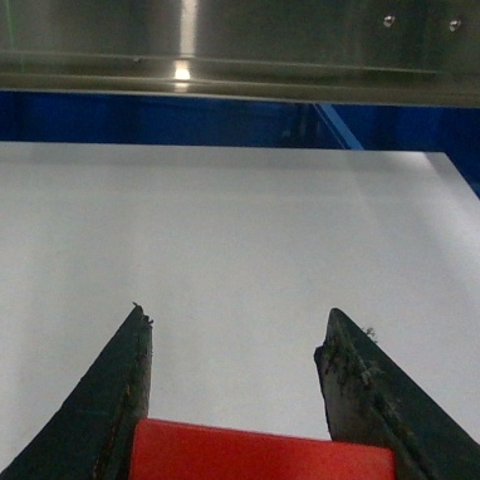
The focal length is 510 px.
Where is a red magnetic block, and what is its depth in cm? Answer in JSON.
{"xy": [184, 464], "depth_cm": 6.4}
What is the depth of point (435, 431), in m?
0.07
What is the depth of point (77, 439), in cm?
6.6
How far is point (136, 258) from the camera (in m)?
0.40
